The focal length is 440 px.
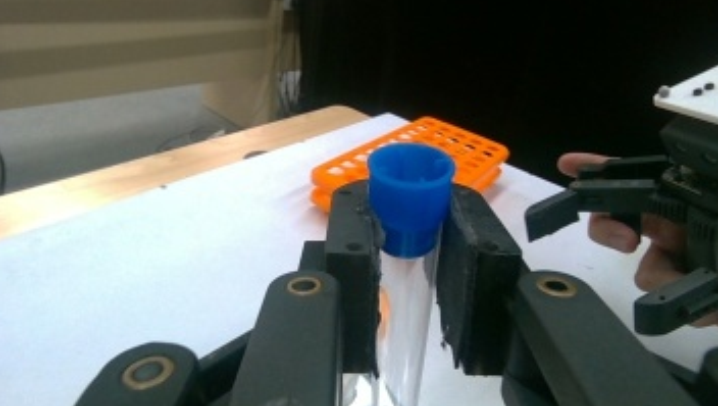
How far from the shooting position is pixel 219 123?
2147mm

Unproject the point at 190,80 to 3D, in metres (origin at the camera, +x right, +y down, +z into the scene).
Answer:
(-0.636, -0.463, 1.669)

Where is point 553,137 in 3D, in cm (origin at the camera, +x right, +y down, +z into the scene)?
(50.7, -17.0, 115.4)

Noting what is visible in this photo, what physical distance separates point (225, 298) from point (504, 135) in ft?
3.549

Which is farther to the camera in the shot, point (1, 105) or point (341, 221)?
point (1, 105)

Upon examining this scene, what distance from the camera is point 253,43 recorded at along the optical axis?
177.8 cm

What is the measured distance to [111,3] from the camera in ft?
4.409

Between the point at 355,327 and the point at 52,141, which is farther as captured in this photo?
the point at 52,141

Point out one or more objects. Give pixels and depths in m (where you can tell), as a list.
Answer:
- orange rack [435,139]
- blue-capped tube [411,196]: 0.090 m

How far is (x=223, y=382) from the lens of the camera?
0.068m

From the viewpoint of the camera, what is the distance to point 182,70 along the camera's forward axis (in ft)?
5.325

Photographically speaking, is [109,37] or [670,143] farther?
[109,37]

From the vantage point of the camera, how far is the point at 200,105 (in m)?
2.252

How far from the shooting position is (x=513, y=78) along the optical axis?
118.8 cm

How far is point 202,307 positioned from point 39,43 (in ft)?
4.426

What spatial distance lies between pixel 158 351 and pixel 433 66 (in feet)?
4.535

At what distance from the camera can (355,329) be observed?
8.1 cm

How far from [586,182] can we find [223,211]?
1.036 feet
